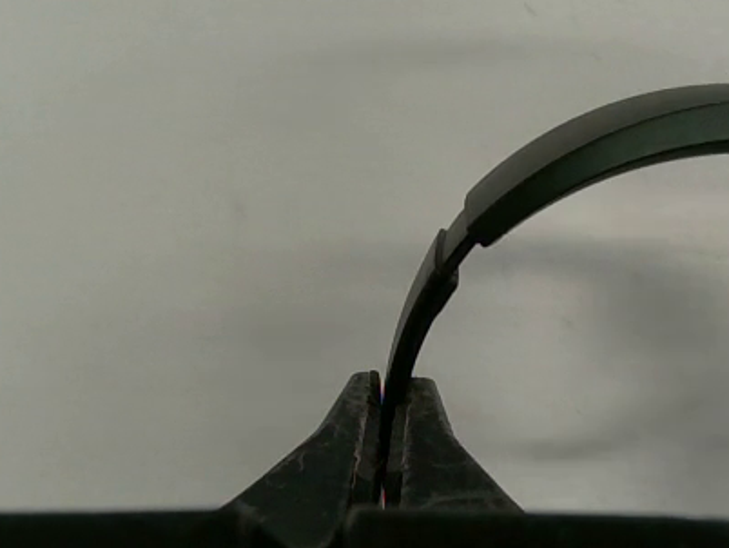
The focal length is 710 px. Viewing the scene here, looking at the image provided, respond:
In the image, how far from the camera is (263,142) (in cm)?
32.3

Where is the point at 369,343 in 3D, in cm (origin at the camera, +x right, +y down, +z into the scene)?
(0.2, 3.1, 31.0)

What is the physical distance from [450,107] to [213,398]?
165mm

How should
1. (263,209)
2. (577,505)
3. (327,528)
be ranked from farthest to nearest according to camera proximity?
(263,209) → (577,505) → (327,528)

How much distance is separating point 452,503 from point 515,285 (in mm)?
229

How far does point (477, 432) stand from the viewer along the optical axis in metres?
0.301

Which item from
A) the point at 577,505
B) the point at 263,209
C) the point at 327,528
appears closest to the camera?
the point at 327,528

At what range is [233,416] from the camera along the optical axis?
0.318 m

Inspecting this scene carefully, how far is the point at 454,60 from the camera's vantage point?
1.020ft

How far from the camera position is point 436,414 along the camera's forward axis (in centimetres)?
11.8

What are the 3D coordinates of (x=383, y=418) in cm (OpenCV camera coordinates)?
(0.3, 2.4, 12.0)

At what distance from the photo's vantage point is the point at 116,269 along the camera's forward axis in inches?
13.02

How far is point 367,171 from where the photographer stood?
1.032 ft

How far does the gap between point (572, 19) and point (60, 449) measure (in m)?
0.296

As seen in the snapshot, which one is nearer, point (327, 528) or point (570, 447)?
point (327, 528)

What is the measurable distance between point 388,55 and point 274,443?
0.177 m

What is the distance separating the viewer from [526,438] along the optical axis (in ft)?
0.975

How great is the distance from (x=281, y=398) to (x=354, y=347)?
0.129 feet

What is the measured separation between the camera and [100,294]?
0.331 metres

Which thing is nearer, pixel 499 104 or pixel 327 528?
pixel 327 528

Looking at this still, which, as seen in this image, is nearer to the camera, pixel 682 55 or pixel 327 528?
pixel 327 528

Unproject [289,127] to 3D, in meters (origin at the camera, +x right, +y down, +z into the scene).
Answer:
(-0.032, -0.064, 0.321)

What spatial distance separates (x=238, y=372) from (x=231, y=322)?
0.023 metres
